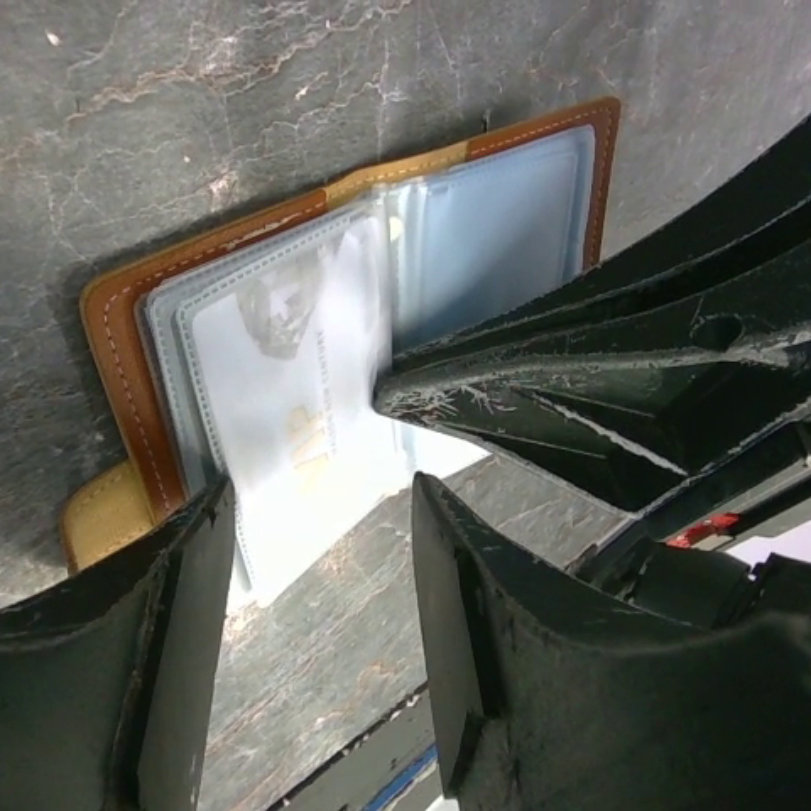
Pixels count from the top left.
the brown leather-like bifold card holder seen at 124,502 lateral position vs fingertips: Left 4 centimetres.
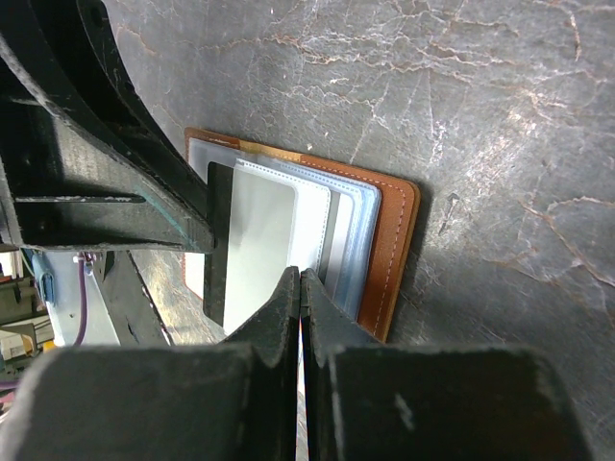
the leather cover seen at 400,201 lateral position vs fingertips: Right 3 centimetres.
